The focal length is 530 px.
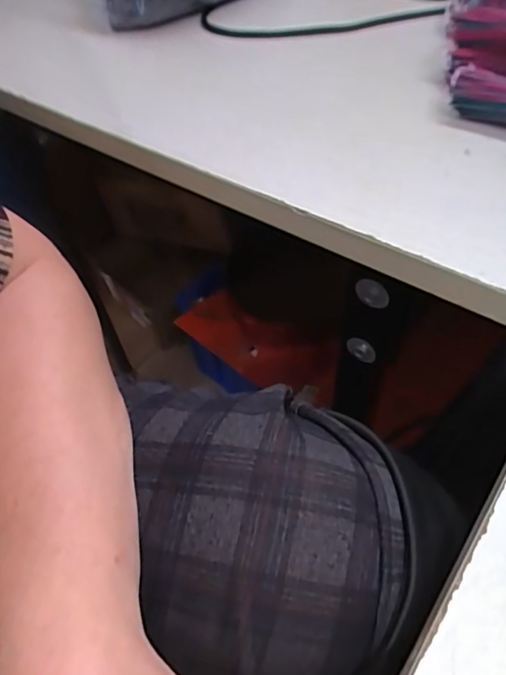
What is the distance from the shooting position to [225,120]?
0.645m

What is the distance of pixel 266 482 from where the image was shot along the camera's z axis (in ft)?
0.764

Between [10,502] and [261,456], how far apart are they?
10.8 cm

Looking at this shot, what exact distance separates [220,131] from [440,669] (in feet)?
1.995

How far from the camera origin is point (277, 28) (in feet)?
1.770

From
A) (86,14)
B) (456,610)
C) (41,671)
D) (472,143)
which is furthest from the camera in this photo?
(86,14)

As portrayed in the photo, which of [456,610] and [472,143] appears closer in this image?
[456,610]

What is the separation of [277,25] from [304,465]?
489 mm

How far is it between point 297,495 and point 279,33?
19.35 inches

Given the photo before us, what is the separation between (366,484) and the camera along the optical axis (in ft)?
0.808

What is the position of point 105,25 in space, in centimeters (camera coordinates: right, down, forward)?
(-16.9, -35.7, 58.9)

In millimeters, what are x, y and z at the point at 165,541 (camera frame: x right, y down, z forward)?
(-39, 91, 237)

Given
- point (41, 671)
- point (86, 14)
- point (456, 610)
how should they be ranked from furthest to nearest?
point (86, 14) > point (456, 610) > point (41, 671)

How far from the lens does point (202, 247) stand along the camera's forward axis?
1.119m

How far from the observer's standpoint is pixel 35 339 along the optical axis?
0.870 feet

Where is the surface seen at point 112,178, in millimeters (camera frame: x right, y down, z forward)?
(-301, -341, 1109)

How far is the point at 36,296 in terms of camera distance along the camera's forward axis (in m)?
0.280

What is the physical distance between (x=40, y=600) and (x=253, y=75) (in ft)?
1.808

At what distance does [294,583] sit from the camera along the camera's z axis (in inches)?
8.63

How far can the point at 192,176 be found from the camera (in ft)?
1.393

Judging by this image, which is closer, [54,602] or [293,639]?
[54,602]

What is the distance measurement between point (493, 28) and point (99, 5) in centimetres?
42.5

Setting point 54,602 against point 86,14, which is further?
point 86,14
